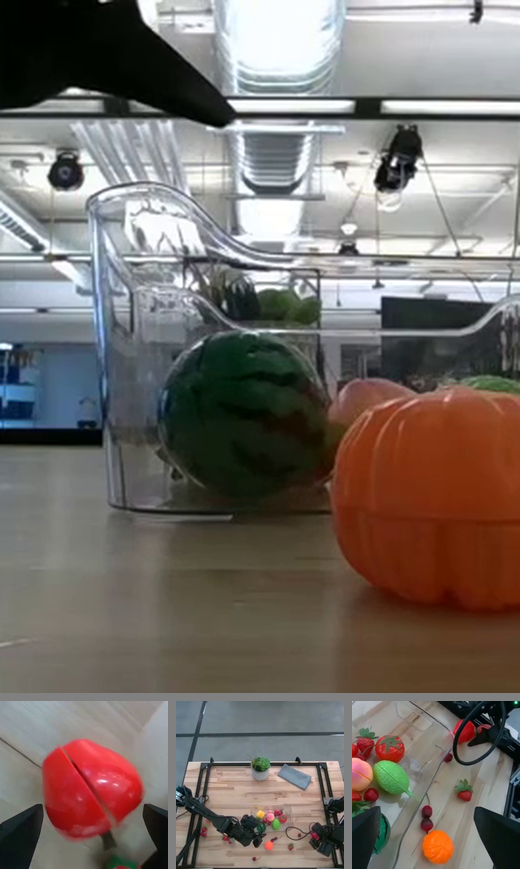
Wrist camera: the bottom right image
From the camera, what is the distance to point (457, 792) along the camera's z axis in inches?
13.62

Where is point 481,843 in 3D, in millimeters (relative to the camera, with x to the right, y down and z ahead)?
(90, 118, 319)

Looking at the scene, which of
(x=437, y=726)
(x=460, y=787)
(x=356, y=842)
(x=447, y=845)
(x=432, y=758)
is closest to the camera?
(x=356, y=842)

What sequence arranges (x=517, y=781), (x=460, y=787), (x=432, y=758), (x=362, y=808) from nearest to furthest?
(x=362, y=808)
(x=460, y=787)
(x=432, y=758)
(x=517, y=781)

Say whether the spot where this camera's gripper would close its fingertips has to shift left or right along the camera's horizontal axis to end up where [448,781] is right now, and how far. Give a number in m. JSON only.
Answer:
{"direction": "right", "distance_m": 0.034}

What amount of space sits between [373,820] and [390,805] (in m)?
0.18

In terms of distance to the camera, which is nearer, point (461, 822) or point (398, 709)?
point (461, 822)

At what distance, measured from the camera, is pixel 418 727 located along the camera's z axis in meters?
0.39

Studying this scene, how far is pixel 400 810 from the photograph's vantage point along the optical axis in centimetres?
26.6

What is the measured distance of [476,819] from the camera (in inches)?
4.34

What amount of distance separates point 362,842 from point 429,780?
260 millimetres

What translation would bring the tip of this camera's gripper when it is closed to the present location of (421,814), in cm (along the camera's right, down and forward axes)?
(-2.2, 3.7, 17.3)

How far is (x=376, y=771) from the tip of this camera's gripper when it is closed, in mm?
161

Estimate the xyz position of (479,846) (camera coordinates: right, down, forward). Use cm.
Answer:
(8.6, 12.3, 31.3)

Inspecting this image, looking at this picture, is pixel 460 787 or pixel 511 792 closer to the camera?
pixel 460 787

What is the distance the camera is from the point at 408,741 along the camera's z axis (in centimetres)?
35.1

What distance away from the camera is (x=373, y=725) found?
32.3 cm

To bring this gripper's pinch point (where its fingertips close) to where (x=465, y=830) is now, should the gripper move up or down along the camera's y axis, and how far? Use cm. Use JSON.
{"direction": "down", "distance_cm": 7.2}

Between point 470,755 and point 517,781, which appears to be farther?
point 517,781

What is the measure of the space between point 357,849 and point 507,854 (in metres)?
0.07

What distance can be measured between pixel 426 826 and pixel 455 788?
0.417 ft

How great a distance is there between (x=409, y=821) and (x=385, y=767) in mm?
103

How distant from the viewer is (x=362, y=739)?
261 millimetres

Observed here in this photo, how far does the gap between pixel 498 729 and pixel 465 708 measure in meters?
0.18

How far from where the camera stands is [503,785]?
442 millimetres

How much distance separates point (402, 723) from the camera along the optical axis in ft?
1.21

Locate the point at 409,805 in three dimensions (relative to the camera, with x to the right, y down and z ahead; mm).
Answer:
(-50, 38, 280)
